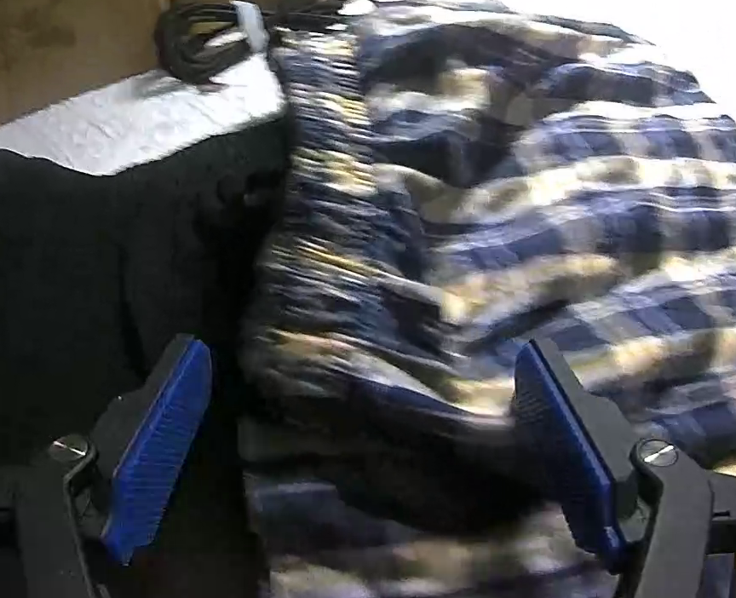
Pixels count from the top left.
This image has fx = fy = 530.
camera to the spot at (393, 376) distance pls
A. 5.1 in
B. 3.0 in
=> A
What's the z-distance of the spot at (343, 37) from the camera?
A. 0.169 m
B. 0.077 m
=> A
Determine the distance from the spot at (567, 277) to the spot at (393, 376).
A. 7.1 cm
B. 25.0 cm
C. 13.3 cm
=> A
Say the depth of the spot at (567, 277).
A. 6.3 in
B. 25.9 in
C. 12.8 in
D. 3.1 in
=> A
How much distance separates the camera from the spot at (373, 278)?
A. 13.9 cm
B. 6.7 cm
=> A
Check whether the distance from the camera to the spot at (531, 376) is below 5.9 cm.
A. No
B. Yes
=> A
